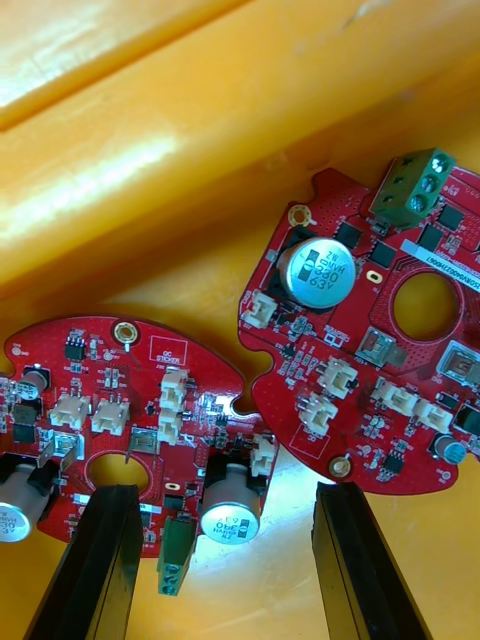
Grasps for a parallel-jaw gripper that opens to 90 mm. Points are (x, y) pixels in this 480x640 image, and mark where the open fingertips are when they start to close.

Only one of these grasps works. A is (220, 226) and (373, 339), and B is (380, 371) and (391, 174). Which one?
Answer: A

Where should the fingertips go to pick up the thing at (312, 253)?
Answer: [[231, 245], [353, 335]]

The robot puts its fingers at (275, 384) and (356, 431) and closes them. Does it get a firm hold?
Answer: Yes

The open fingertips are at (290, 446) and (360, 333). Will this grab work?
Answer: Yes

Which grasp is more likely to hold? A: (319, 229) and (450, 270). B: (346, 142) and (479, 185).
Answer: B

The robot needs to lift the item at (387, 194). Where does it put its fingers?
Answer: [[350, 162], [459, 217]]

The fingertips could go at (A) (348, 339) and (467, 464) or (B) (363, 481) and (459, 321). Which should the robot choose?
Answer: B

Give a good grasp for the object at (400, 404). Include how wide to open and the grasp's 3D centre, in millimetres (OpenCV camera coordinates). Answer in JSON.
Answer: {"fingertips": [[382, 446], [435, 357]], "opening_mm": 28, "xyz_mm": [48, 25, 106]}

